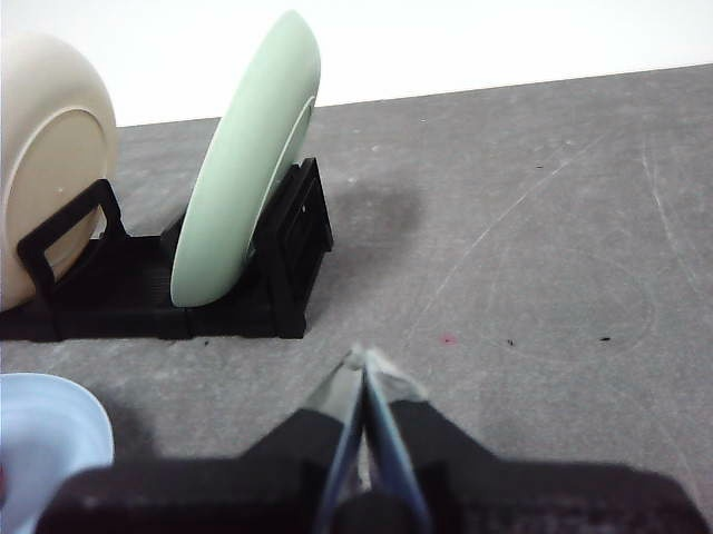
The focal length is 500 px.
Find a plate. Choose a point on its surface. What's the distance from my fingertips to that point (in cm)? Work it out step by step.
Where the fingertips would meet: pixel (364, 362), depth: about 13.4 cm
Plate: pixel (259, 138), depth: about 24.3 cm
Forward = object depth - fingertip depth = 24.3 - 13.4 = 10.9 cm
Right of the fingertips: about -5.1 cm
Down from the fingertips: about -8.7 cm
Straight-line distance = sqrt(forward^2 + right^2 + down^2) = sqrt(10.9^2 + (-5.1)^2 + (-8.7)^2) = 14.8 cm
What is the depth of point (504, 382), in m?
0.274
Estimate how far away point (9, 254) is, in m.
0.317
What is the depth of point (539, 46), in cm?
67.6
